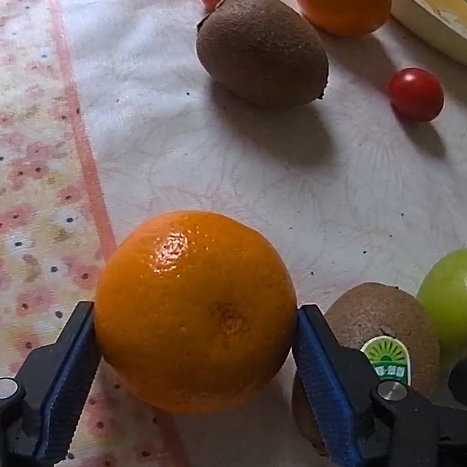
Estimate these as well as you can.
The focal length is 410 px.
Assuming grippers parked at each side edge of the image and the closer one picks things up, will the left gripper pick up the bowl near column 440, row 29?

No

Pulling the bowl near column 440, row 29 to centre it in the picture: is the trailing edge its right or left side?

Right

